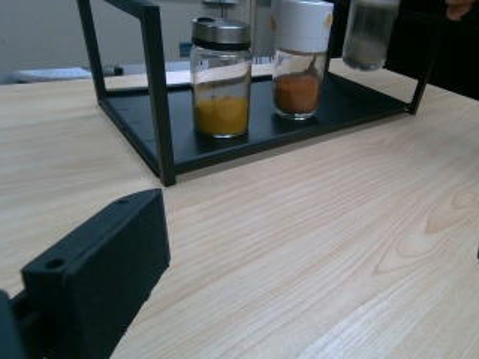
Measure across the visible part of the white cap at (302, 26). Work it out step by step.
Physical size ≈ 6.5 cm
Endpoints: (277, 26), (330, 26)
Apparent size = 330 − 277 = 53 px
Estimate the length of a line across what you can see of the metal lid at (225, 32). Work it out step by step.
Physical size ≈ 5.7 cm
Endpoints: (191, 31), (248, 34)
Apparent size = √((248 − 191)² + (34 − 31)²) = 57 px
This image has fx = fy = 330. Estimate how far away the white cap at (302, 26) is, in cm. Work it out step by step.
Depth = focal length × physical size ÷ apparent size = 330 × 6.5 ÷ 53 = 40.5 cm
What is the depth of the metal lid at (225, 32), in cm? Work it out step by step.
Depth = focal length × physical size ÷ apparent size = 330 × 5.7 ÷ 57 = 33.0 cm
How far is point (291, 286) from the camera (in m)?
0.225
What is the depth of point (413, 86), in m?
0.761
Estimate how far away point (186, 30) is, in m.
1.591
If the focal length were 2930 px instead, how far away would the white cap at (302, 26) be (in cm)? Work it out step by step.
Depth = focal length × physical size ÷ apparent size = 2930 × 6.5 ÷ 53 = 359.3 cm
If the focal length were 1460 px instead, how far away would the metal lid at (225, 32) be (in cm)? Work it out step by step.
Depth = focal length × physical size ÷ apparent size = 1460 × 5.7 ÷ 57 = 146.0 cm
